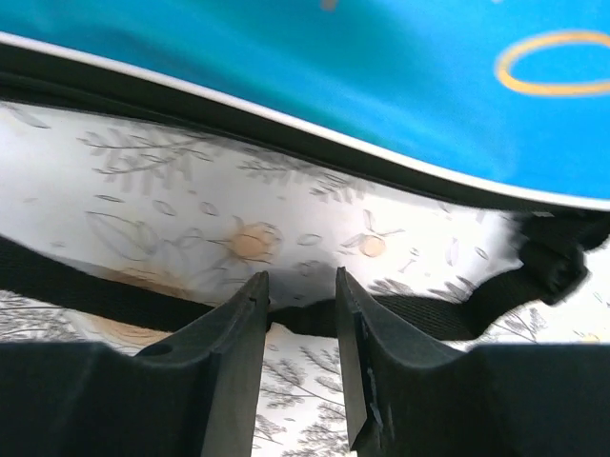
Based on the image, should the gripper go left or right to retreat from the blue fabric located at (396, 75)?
left
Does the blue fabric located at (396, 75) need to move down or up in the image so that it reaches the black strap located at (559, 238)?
down
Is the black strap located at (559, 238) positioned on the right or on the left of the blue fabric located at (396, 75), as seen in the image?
right
